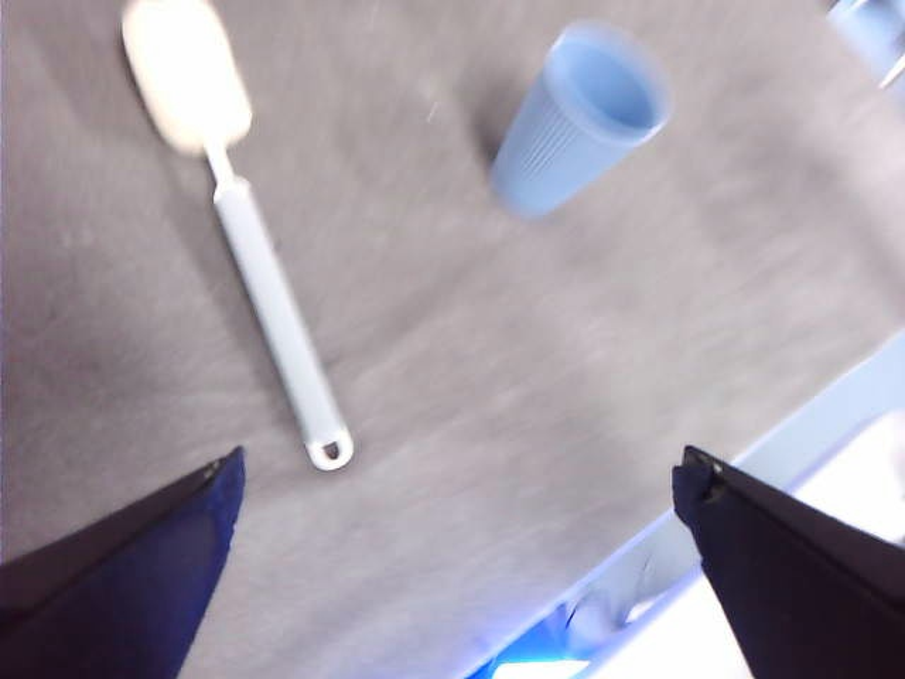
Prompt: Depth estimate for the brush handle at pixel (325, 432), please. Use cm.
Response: 33.3 cm, roughly.

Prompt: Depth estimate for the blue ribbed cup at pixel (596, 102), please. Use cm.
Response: 42.9 cm, roughly.

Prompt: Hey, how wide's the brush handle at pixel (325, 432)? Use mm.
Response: Close to 21 mm.

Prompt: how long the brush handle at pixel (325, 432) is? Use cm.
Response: It comes to about 16.9 cm.

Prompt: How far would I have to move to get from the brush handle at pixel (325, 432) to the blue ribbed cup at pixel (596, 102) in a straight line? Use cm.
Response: My estimate is 27.8 cm.

